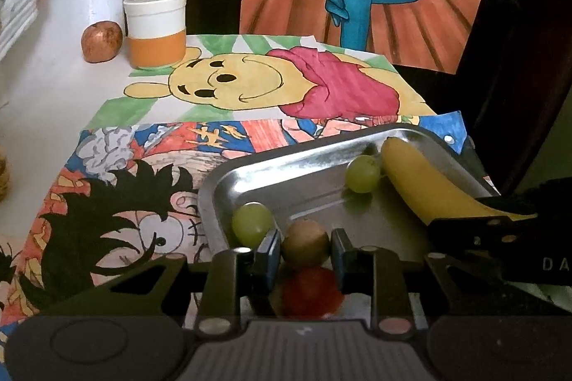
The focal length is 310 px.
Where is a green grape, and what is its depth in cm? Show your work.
Position in the image: (252, 222)
Opposite edges: (238, 239), (264, 206)
Apparent size = √((264 − 238)² + (239 − 206)²) = 42 px
Physical size ≈ 2.4 cm
Depth = focal length × physical size / apparent size = 310 × 2.4 / 42 = 17.7 cm
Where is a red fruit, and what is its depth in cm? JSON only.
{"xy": [310, 294], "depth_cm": 13.3}
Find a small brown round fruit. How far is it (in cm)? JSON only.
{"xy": [102, 38], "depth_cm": 33.3}
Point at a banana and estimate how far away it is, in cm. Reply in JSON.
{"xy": [427, 192], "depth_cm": 18.8}
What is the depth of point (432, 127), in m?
0.281
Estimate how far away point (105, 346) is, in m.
0.044
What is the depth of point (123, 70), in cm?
34.4
